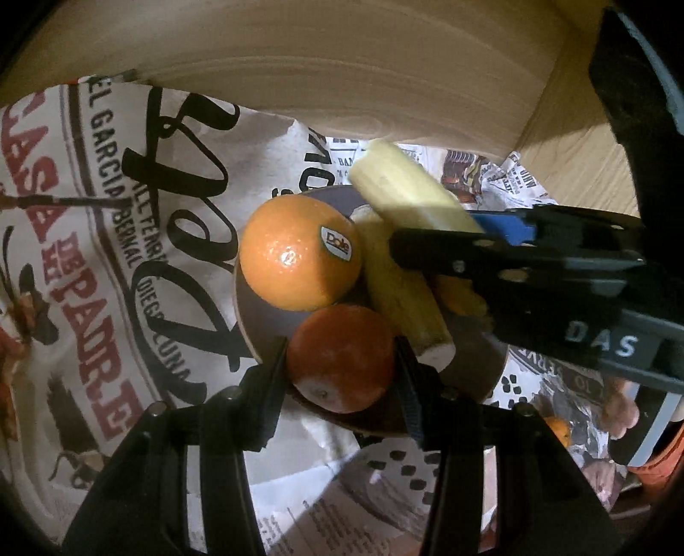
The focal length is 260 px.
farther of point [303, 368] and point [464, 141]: Point [464, 141]
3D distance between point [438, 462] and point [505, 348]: 89 millimetres
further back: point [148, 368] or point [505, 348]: Point [505, 348]
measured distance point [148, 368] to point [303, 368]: 102 millimetres
